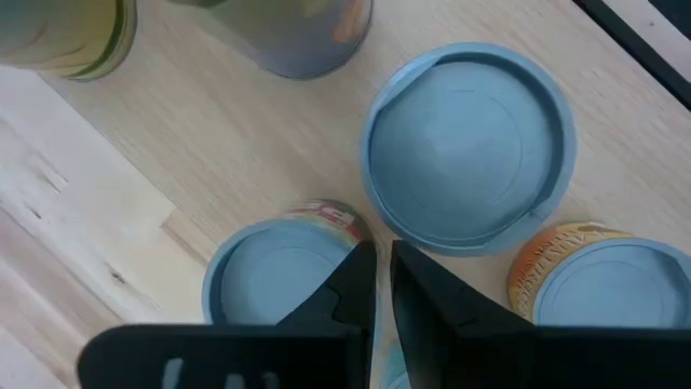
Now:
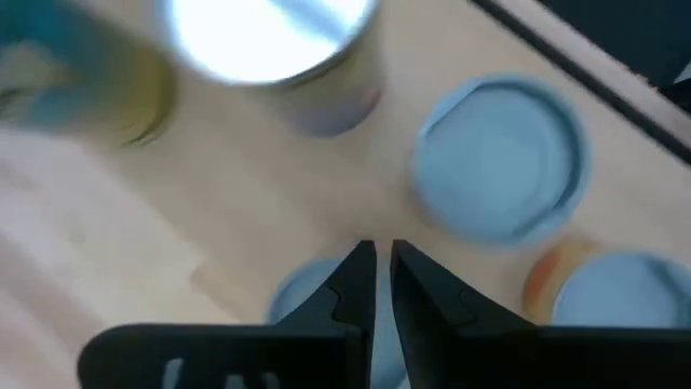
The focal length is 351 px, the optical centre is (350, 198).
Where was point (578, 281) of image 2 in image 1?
[564, 267]
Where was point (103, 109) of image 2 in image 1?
[33, 23]
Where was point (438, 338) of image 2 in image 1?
on the gripper
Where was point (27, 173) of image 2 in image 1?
out of view
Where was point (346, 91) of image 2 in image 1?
[301, 14]
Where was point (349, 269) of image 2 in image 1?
on the gripper
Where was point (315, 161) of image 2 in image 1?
[287, 107]
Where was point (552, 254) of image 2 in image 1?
[542, 234]
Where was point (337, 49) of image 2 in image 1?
out of view
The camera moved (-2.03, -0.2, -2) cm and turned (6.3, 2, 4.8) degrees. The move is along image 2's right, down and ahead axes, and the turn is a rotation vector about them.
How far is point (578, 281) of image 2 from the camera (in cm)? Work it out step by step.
Same point in image 1: (564, 267)
Lens distortion: small
Without the rotation = (564, 267) rotated by (-6.3, -2, -4.8) degrees = (559, 288)
Parallax in x = 559 - 578 = -19 px
Pixels from centre = 559 - 350 = 209 px
Depth = (focal length * move right - pixels from centre * move ahead) / parallax = (351 * (-2.03) - 209 * (-2)) / (-19) = (-712.53 - (-418)) / (-19) = -294.53 / (-19) = 15.5 cm
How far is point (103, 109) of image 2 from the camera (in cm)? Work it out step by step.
Same point in image 1: (33, 23)
Lens distortion: small
Without the rotation = (33, 23) rotated by (-6.3, -2, -4.8) degrees = (13, 91)
Parallax in x = 13 - 103 = -90 px
Pixels from centre = 13 - 350 = -337 px
Depth = (focal length * move right - pixels from centre * move ahead) / parallax = (351 * (-2.03) - (-337) * (-2)) / (-90) = (-712.53 - 674) / (-90) = -1386.53 / (-90) = 15.4 cm
